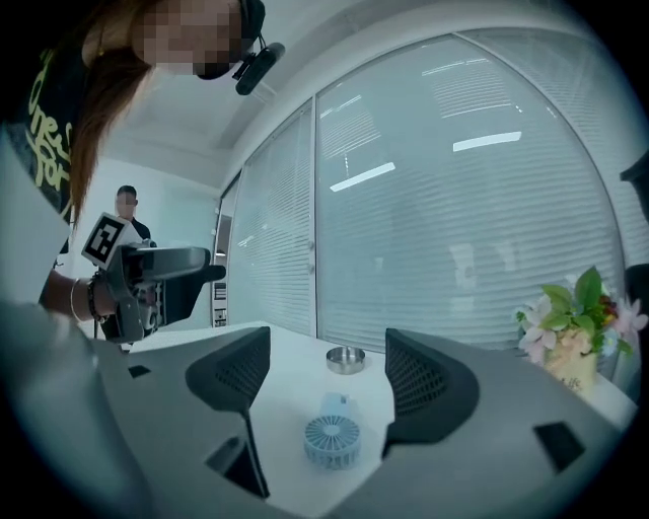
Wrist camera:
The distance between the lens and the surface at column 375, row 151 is 50.5 centimetres.
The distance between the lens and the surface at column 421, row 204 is 39.9 centimetres.
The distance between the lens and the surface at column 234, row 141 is 212.3 centimetres.
